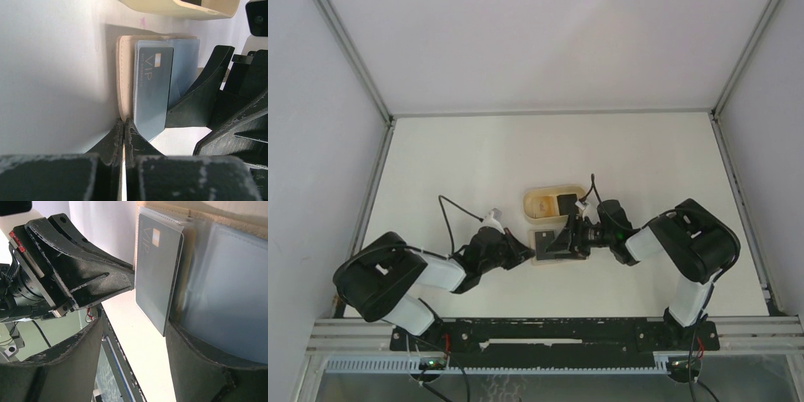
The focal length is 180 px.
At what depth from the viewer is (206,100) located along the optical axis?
8.15 inches

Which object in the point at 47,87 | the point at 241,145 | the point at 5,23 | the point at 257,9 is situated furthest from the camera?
the point at 257,9

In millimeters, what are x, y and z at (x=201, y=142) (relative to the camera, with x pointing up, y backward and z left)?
(-33, -144, -53)

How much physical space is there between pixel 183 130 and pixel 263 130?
11.5 centimetres

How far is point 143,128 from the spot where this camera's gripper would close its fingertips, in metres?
0.019

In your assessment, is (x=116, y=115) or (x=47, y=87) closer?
(x=47, y=87)

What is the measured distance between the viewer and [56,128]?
10.8 centimetres

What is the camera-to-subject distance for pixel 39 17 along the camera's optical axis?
89 mm

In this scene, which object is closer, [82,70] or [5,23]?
[5,23]

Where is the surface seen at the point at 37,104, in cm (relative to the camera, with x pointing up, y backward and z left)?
(-0.2, -9.6, 5.3)

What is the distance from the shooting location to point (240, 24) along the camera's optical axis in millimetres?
427

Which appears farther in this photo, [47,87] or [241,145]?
[241,145]

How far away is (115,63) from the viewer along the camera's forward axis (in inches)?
5.38

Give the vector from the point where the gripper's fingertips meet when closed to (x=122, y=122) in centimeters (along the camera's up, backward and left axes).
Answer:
(0.2, 1.5, 0.0)

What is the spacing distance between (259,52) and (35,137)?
213 mm

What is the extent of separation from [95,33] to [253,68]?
0.541ft

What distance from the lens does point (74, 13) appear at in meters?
0.103

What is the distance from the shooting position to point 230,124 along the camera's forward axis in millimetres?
145

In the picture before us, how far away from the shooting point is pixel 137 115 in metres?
0.145

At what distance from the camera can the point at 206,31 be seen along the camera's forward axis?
269 mm

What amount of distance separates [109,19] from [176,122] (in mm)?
124

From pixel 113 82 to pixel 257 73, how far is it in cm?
14.9

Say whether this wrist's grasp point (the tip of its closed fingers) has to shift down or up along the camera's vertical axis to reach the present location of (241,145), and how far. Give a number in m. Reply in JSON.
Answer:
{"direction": "down", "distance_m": 0.020}

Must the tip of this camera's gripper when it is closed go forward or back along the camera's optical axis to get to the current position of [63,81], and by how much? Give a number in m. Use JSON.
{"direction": "back", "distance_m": 0.043}

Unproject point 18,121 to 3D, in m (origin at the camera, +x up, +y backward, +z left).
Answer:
(-0.011, -0.090, 0.060)

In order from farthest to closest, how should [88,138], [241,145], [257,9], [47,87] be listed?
1. [257,9]
2. [241,145]
3. [88,138]
4. [47,87]

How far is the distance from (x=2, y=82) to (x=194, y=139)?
0.299m
